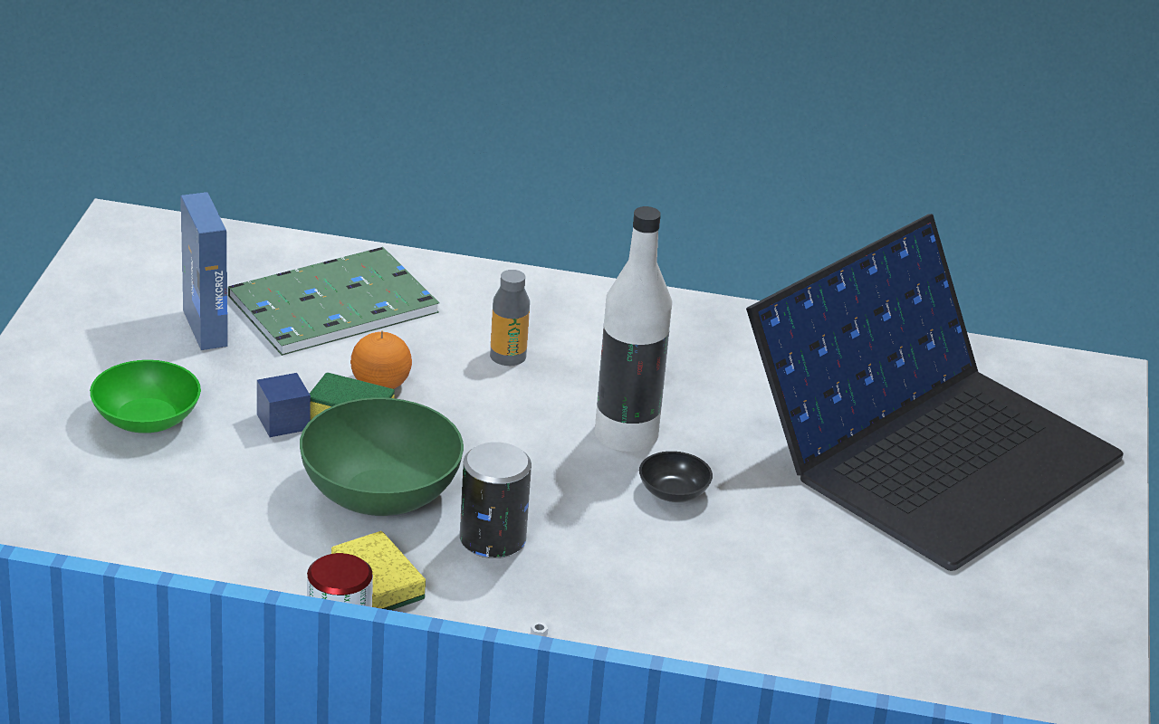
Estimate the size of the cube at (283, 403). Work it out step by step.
Physical size ≈ 6.7 cm
Opposite edges: (278, 375), (288, 432)
Size in the image = √((288 − 278)² + (432 − 375)²) = 58 px
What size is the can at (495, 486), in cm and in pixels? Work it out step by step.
Physical size ≈ 12.6 cm
Opposite edges: (492, 558), (498, 443)
Size in the image = √((498 − 492)² + (558 − 443)²) = 115 px
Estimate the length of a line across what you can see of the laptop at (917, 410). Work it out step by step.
Physical size ≈ 37.8 cm
Opposite edges: (809, 275), (1013, 531)
Size in the image = √((1013 − 809)² + (531 − 275)²) = 327 px
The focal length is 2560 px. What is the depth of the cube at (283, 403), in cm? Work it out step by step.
Depth = focal length × physical size / size in the image = 2560 × 6.7 / 58 = 295.7 cm
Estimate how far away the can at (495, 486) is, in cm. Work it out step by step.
Depth = focal length × physical size / size in the image = 2560 × 12.6 / 115 = 280.5 cm
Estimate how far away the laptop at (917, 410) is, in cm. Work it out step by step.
Depth = focal length × physical size / size in the image = 2560 × 37.8 / 327 = 295.9 cm
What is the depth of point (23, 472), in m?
2.882
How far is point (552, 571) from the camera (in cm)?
279.8
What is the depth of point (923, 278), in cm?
310.8
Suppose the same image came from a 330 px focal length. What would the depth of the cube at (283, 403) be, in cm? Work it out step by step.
Depth = focal length × physical size / size in the image = 330 × 6.7 / 58 = 38.1 cm
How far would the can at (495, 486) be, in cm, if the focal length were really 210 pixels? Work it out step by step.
Depth = focal length × physical size / size in the image = 210 × 12.6 / 115 = 23.0 cm
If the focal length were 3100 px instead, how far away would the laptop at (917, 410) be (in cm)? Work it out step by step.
Depth = focal length × physical size / size in the image = 3100 × 37.8 / 327 = 358.3 cm
